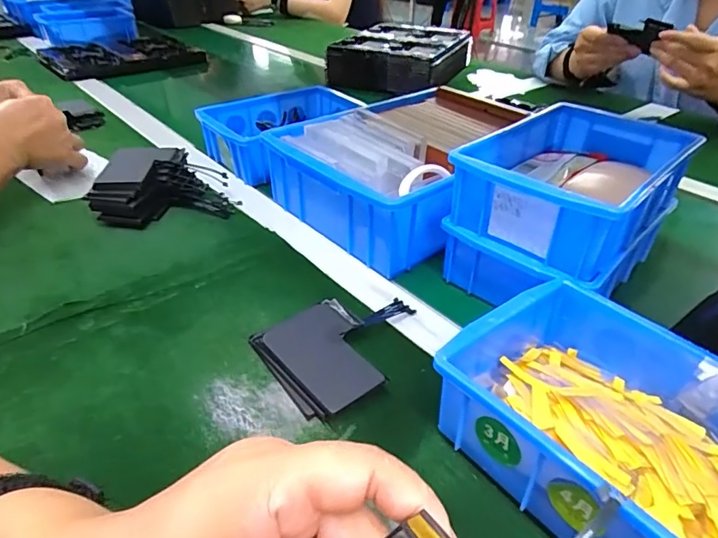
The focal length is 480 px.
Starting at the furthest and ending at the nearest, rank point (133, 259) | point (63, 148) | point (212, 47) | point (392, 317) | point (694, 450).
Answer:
point (212, 47)
point (63, 148)
point (133, 259)
point (392, 317)
point (694, 450)

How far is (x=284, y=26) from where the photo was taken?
5.018 ft

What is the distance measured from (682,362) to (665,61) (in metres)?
0.600

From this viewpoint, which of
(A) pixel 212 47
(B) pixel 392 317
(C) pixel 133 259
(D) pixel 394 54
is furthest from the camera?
(A) pixel 212 47

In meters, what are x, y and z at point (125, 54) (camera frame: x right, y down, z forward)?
(-0.519, -0.477, 1.071)

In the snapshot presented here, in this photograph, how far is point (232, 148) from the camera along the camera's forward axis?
1.845ft

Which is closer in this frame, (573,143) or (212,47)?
(573,143)

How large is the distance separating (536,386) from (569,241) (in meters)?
0.103

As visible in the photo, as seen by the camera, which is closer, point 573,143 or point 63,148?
point 573,143

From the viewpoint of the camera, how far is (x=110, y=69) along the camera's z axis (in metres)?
0.967

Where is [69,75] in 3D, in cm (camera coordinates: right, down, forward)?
(-57.7, -38.7, 96.4)

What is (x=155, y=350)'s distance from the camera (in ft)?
1.173

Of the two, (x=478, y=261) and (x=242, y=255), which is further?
(x=242, y=255)

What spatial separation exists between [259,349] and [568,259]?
22.7 cm

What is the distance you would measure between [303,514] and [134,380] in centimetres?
23.3

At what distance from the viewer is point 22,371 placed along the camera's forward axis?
338 mm

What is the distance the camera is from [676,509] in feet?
0.788

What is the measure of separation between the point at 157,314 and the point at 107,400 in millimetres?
87

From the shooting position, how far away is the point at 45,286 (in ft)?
1.383

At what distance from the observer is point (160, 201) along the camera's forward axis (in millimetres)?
514

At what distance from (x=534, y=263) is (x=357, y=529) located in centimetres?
25.3

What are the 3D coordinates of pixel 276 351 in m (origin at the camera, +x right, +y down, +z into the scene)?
(-0.058, 0.058, 0.341)

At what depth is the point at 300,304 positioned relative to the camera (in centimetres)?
39.2
